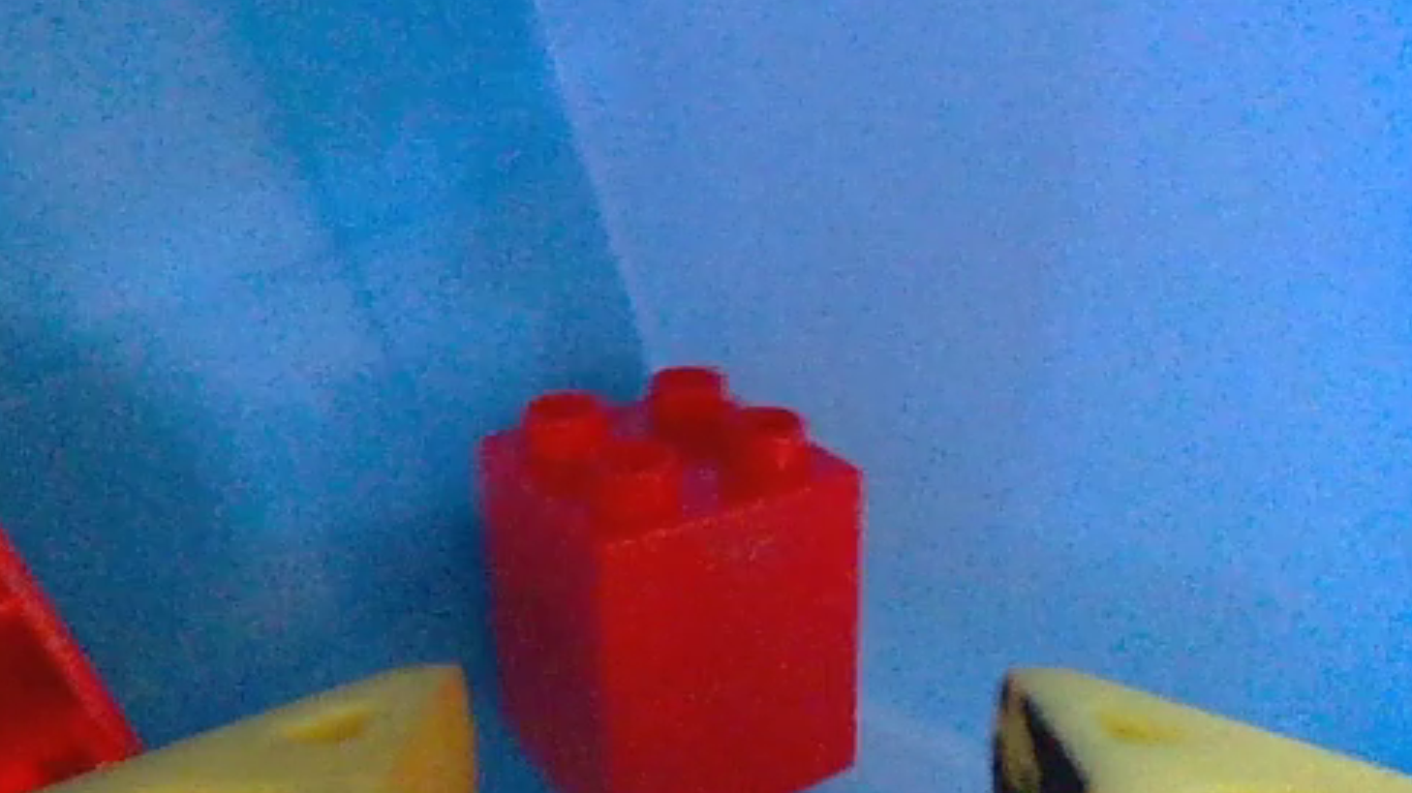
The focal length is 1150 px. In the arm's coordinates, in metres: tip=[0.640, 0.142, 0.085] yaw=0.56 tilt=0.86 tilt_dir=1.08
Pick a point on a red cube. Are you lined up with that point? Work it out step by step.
Red cube: pixel (672, 602)
Spot straight below the gripper: (601, 673)
Error right in the image ≈ 0.006 m
Error up in the image ≈ 0.006 m
Image right, in the arm's axes = (cos(yaw), sin(yaw)) = (cos(0.56), sin(0.56)) = (0.847, 0.531)
Image up, in the arm's axes = (-sin(yaw), cos(yaw)) = (-0.531, 0.847)
Move = error right × image right + error up × image up = 0.006 × (0.847, 0.531) + 0.006 × (-0.531, 0.847) = (0.002, 0.008) m
Goal = tip + move = (0.640, 0.142) + (0.002, 0.008) = (0.642, 0.150) m
Distance to move = √(0.002² + 0.008²) = 0.008 m
Lined up (within 0.02 m)? 0.008 < 0.02, so yes
